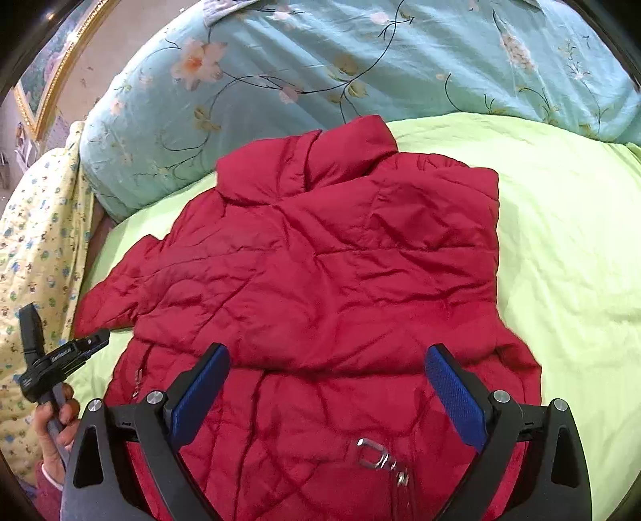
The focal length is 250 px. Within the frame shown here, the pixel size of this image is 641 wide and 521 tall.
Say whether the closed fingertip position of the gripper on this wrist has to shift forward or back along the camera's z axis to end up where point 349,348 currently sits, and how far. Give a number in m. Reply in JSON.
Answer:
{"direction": "forward", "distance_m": 0.033}

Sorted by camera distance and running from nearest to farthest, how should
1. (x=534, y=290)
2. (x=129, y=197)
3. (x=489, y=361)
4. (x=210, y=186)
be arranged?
(x=489, y=361)
(x=534, y=290)
(x=210, y=186)
(x=129, y=197)

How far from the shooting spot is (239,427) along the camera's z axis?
171mm

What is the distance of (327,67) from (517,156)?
29.9 centimetres

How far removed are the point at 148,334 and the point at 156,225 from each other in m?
0.316

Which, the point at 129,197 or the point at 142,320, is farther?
the point at 129,197

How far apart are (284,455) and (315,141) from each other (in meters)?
0.343

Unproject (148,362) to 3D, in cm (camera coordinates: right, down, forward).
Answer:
(-21.9, 10.9, 23.4)

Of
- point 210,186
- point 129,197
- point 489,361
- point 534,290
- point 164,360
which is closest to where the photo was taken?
point 489,361

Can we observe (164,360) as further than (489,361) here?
Yes

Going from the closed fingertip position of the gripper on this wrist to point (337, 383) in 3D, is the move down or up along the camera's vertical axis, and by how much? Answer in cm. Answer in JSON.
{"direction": "down", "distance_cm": 4.5}

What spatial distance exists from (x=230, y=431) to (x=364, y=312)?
155mm

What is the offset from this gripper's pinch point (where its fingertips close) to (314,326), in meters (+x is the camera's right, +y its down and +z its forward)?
(-0.010, 0.002, 0.054)

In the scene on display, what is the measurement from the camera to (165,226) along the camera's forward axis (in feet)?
1.404

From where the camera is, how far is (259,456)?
0.152m

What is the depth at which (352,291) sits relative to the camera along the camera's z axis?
0.631 ft

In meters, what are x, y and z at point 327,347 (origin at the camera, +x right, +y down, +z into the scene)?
(0.001, 0.052, 0.170)

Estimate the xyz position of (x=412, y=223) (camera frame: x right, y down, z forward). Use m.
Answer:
(0.067, -0.039, 0.178)

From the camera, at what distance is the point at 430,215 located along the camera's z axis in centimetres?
17.1

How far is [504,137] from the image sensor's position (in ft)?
0.824

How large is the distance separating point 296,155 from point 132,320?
362 millimetres

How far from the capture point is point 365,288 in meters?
0.189

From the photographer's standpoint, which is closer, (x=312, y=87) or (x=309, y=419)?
(x=309, y=419)

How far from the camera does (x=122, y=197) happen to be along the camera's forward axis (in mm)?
497

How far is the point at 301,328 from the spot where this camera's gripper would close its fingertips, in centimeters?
5.6

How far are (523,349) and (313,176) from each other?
279 millimetres

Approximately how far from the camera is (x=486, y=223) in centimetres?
15.8
